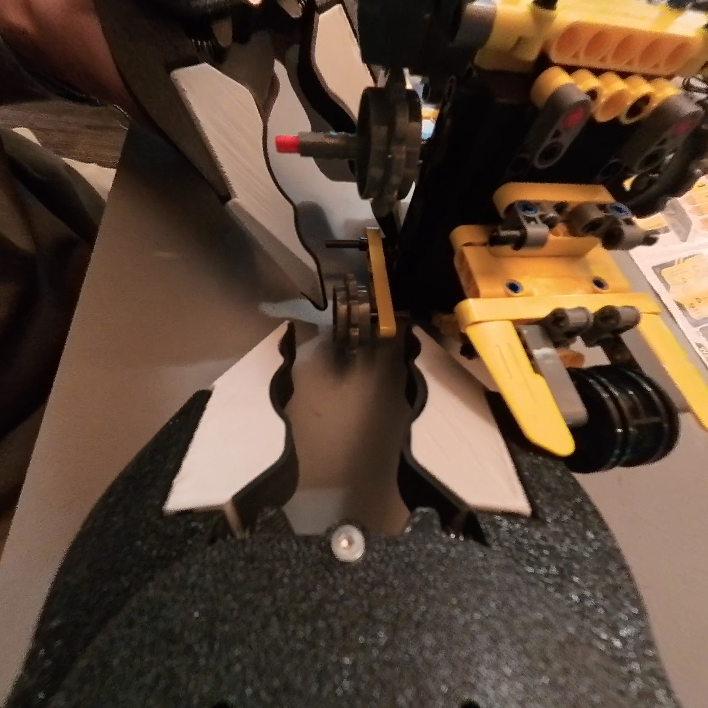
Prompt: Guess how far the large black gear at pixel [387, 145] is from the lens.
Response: Around 0.090 meters

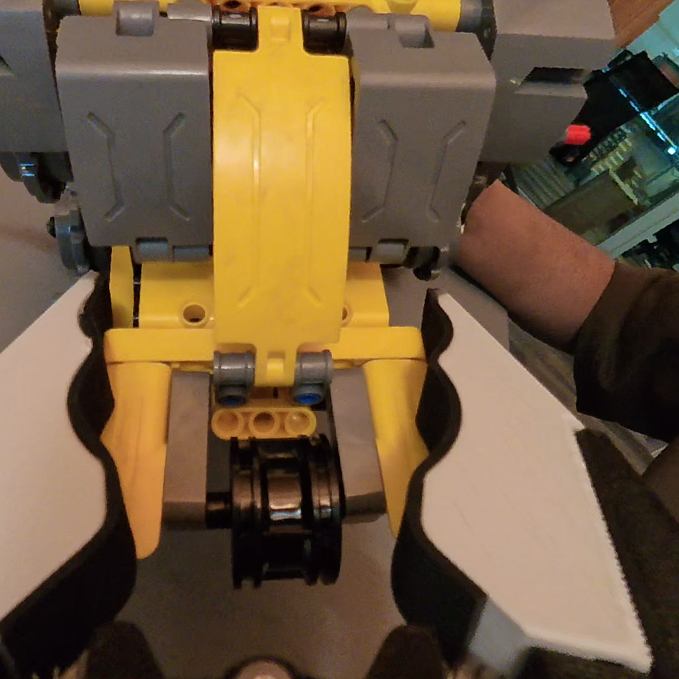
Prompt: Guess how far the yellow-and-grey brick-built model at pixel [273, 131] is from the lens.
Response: Around 0.094 meters

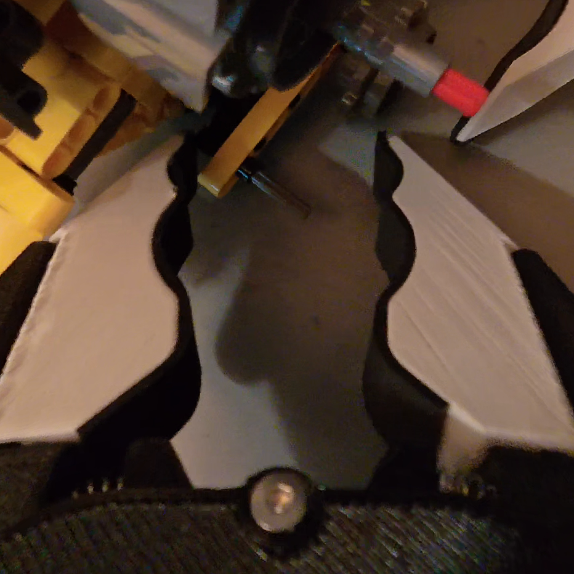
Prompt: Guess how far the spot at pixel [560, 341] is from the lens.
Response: Around 0.078 meters

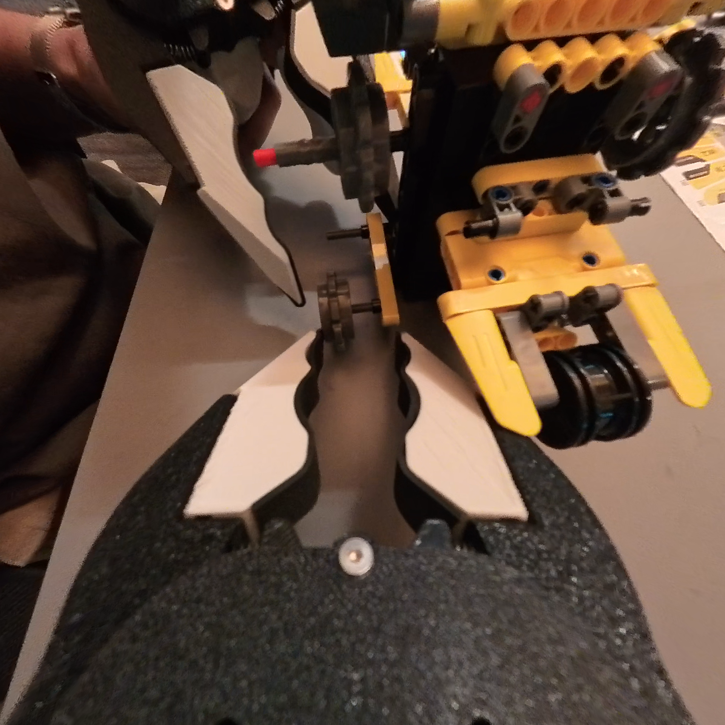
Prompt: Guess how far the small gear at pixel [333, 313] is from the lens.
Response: Around 0.140 meters

